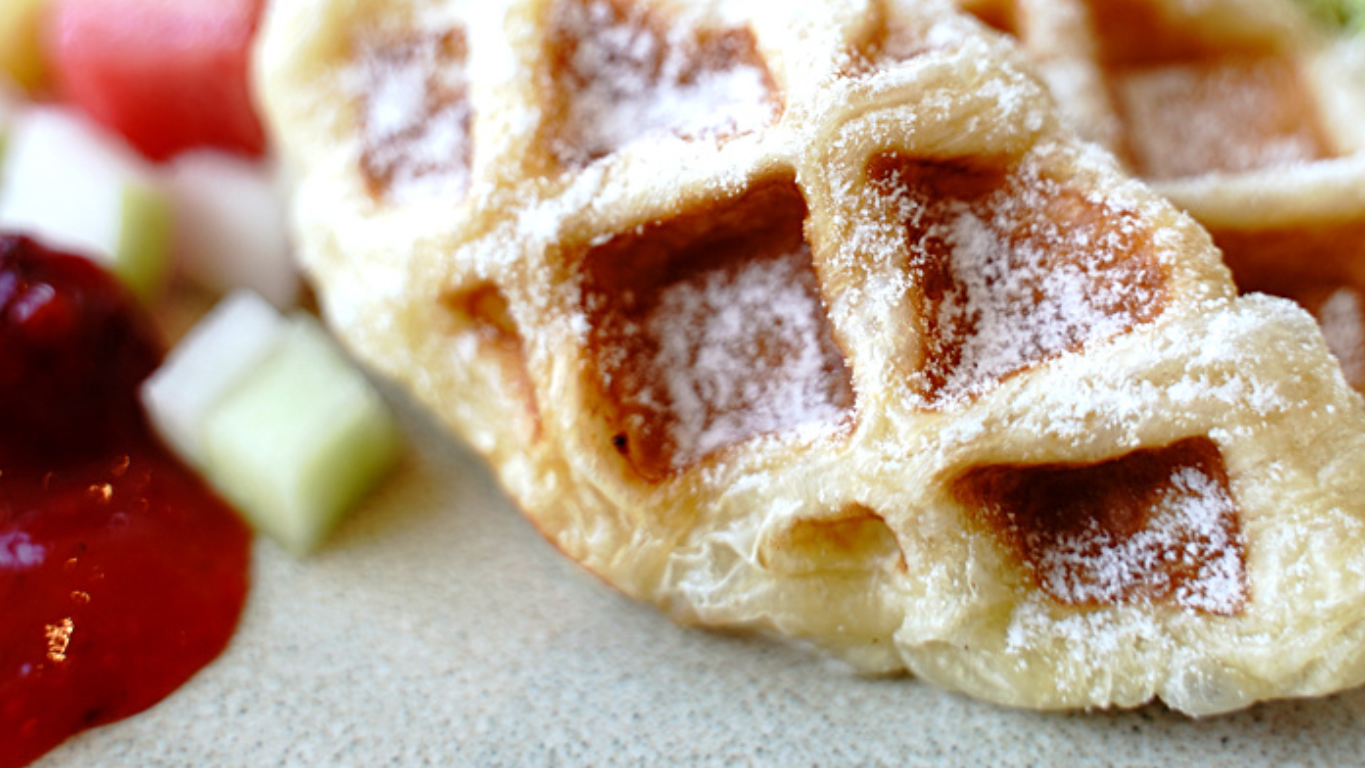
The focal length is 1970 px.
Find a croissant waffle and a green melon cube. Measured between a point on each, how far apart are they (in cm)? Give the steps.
Croissant waffle: at (829, 328), depth ~ 15.2 cm
Green melon cube: at (298, 439), depth ~ 16.7 cm
Gap in the image plane ~ 4.6 cm
Depth gap = 16.7 - 15.2 = 1.5 cm
Straight-line distance = sqrt(gap in the image plane**2 + depth gap**2) = sqrt(4.6**2 + 1.5**2) = 4.8 cm
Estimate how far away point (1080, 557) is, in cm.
14.8
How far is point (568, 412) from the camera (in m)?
0.148
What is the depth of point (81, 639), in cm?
15.8
